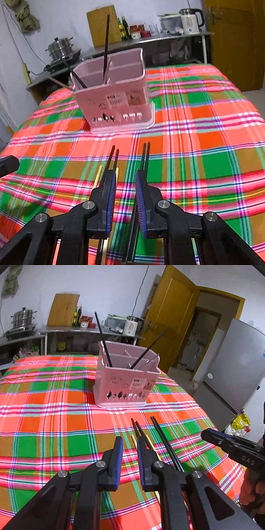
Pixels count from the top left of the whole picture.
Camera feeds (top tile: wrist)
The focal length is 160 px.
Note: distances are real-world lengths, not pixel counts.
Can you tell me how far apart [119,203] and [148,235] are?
0.152 metres

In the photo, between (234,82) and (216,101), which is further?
(234,82)

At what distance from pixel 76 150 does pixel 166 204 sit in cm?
27.0

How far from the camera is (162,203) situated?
79mm

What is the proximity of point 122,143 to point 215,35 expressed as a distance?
1487 mm

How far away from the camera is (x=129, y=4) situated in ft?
4.009

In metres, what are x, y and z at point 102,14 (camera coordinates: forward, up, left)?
(1.256, 1.242, 0.287)

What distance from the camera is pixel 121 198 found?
212 mm

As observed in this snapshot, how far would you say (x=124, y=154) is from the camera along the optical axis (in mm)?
275

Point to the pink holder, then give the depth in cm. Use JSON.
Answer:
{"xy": [115, 97], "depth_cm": 27.9}

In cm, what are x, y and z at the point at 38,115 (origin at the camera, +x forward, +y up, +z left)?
(50.1, 6.4, 34.9)

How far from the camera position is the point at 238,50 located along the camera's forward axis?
1.176 metres

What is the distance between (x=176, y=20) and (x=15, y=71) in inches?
63.71

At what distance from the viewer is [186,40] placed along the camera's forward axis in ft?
4.526

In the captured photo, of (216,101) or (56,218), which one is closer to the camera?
(56,218)

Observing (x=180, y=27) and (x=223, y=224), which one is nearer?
(x=223, y=224)

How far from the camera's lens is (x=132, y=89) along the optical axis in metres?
0.264

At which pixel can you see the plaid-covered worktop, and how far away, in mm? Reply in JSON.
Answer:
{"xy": [214, 143], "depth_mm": 237}

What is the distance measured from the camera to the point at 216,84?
360 mm
